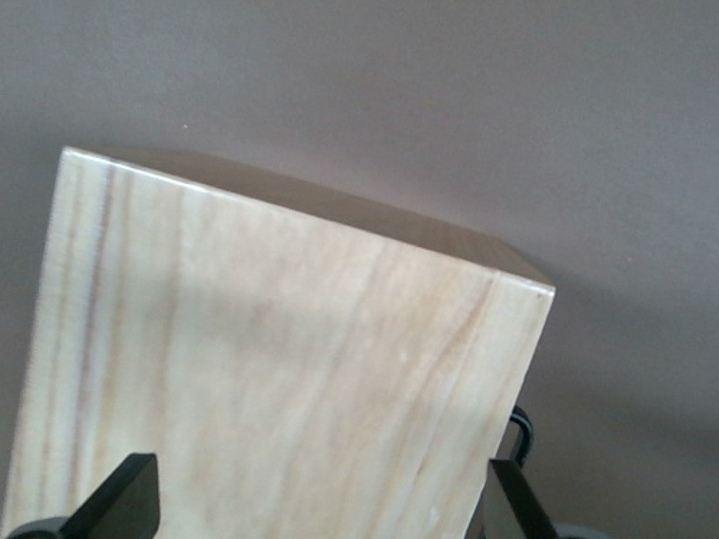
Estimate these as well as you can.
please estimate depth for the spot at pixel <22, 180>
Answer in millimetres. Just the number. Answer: 505
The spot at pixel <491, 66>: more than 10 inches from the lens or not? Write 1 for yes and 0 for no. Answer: 1
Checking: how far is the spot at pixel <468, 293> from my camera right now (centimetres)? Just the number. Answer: 27.6
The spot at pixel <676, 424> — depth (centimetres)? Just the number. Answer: 49.5
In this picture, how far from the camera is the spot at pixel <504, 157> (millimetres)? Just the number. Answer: 468
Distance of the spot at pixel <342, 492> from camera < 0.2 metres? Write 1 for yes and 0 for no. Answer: 0
